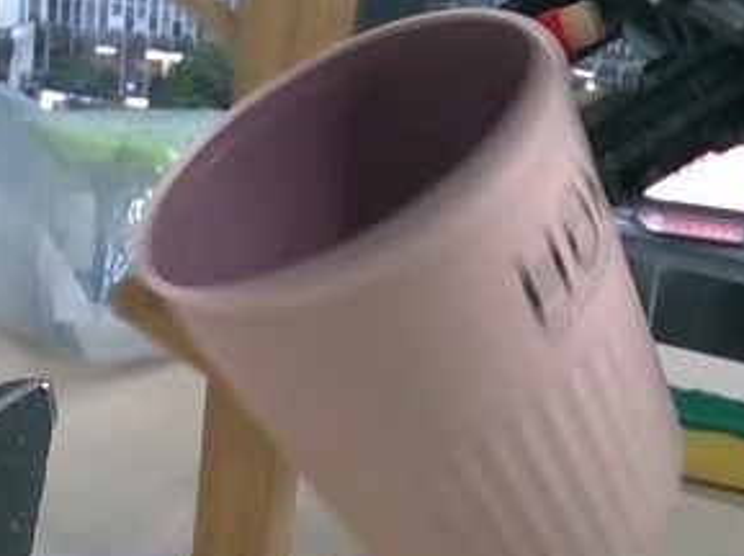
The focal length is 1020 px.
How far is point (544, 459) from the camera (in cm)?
18.0
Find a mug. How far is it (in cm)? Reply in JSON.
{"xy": [387, 256], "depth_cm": 15.4}
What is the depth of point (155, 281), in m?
0.179
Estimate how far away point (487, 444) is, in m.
0.175
